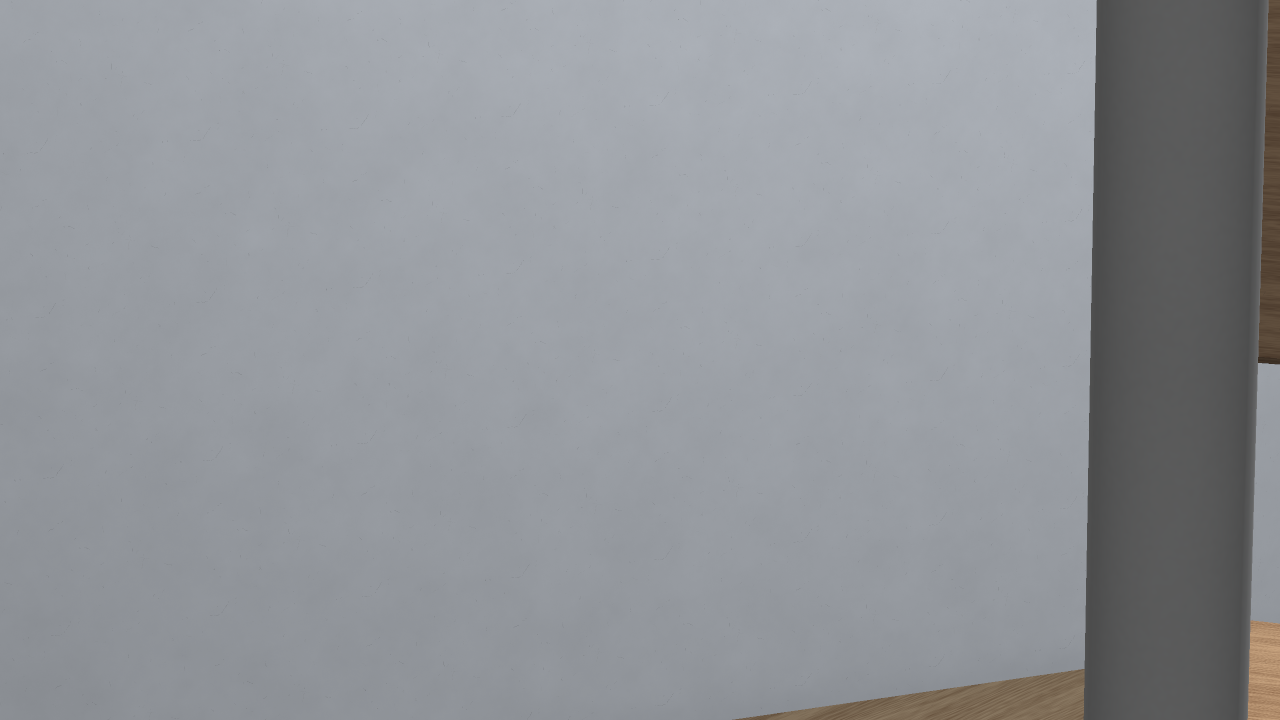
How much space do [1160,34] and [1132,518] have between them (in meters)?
0.041

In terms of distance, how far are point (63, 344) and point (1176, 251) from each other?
114.05 inches

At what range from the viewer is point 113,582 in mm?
3207

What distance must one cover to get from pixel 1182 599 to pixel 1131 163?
3.7 cm

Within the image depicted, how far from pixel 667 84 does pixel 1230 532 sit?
3.015 m

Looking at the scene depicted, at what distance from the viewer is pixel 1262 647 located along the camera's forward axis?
2.179 meters

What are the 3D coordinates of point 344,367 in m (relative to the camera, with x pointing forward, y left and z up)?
(3.247, 0.263, -0.007)

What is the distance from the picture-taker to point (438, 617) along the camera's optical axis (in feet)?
10.934

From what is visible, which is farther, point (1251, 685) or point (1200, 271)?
point (1251, 685)

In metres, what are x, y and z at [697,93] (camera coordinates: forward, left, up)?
(3.321, -0.052, 0.243)

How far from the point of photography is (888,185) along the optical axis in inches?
134.44

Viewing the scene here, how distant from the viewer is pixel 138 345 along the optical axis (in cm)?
317.0

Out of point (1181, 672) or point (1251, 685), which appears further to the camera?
point (1251, 685)

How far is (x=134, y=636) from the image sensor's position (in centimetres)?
322.5

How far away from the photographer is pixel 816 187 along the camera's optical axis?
3.387 metres

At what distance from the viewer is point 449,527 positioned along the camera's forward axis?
10.886 ft

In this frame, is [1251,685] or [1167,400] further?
[1251,685]

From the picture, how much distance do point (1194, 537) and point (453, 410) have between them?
3.000 meters

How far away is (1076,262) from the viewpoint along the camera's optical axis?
3509mm

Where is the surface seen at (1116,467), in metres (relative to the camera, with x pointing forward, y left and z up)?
(0.305, -0.040, -0.009)

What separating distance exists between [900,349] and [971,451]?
0.133 m
